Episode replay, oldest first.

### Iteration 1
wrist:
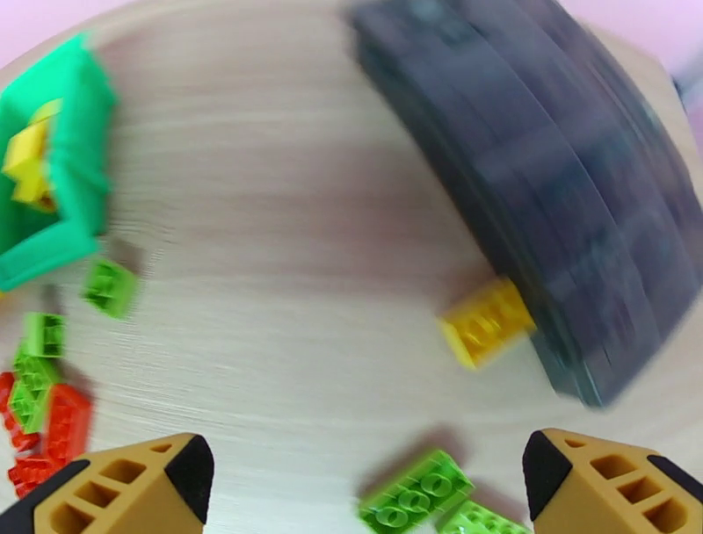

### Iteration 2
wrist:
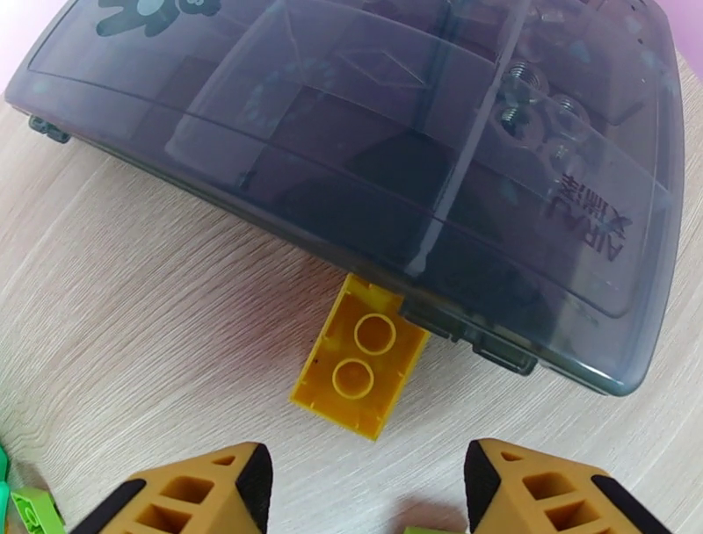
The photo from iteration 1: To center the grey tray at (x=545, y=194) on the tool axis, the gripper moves 9.5 cm right and 4.3 cm up.
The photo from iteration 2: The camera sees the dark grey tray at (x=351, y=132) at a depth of 8.4 cm.
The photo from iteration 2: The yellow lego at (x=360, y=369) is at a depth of 11.6 cm.
